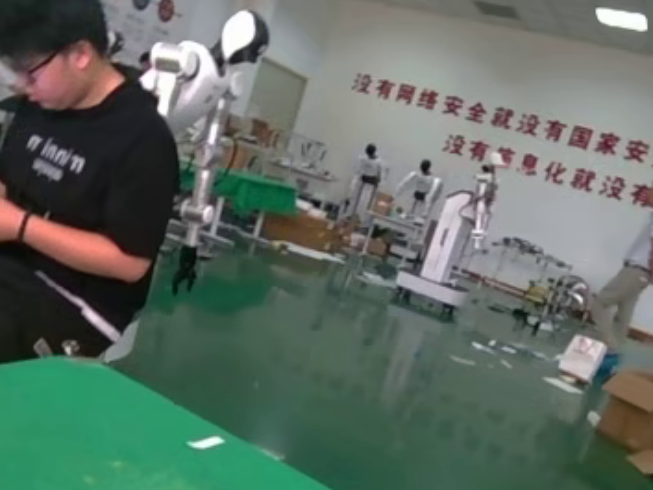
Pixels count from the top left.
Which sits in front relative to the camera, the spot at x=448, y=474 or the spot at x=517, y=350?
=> the spot at x=448, y=474
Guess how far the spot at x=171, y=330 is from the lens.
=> 3.57m
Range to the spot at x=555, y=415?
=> 4.05m
